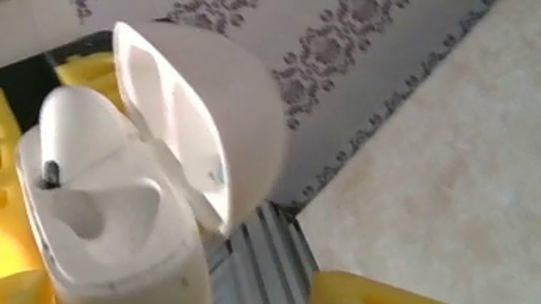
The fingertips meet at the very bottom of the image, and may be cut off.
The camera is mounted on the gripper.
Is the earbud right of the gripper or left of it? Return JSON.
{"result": "left"}
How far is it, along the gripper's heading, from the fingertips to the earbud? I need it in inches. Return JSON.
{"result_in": 0.4}
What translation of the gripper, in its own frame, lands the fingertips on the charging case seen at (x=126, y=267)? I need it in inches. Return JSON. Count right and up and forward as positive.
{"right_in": -0.3, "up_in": 0.6, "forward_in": -0.4}
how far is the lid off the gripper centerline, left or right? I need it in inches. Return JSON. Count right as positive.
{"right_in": 0.1}
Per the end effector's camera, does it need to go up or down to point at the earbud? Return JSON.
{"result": "up"}
